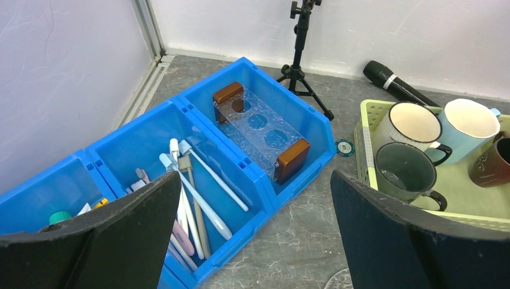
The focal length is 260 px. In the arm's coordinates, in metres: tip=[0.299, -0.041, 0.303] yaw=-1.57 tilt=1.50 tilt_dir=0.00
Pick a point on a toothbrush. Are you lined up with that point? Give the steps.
Toothbrush: at (167, 159)
Going straight down, the gripper lands at: (248, 270)
Offset right in the image: about -0.138 m
Offset up in the image: about 0.160 m
Image right, in the arm's axes = (cos(yaw), sin(yaw)) = (cos(-1.57), sin(-1.57)) = (0.001, -1.000)
Image up, in the arm's axes = (-sin(yaw), cos(yaw)) = (1.000, 0.001)
Move = offset right * image right + offset up * image up = -0.138 * (0.001, -1.000) + 0.160 * (1.000, 0.001) = (0.160, 0.138) m
New position = tip + move = (0.299, -0.041) + (0.160, 0.138) = (0.459, 0.097) m
Length of the move = sqrt(0.160^2 + 0.138^2) = 0.211 m
Lined up (within 0.02 m)? 0.211 >= 0.02, so no
